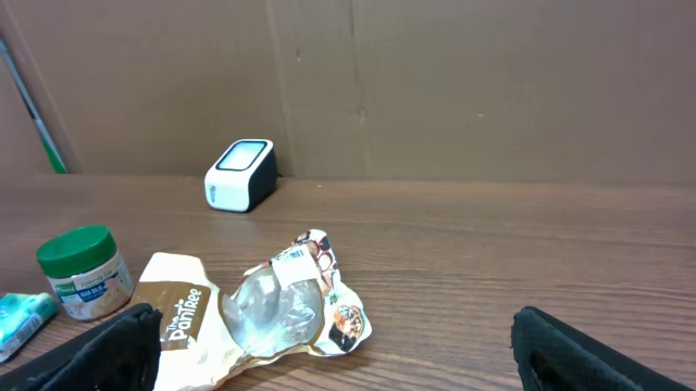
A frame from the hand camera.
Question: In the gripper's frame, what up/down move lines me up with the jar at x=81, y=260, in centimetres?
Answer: 13.6cm down.

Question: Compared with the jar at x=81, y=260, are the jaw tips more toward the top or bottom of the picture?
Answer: Bottom.

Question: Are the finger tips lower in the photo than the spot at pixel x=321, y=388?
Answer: No.

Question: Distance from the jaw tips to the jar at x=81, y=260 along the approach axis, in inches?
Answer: Approx. 8.6in.

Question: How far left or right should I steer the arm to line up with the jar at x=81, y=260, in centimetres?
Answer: 26.7cm to the left.

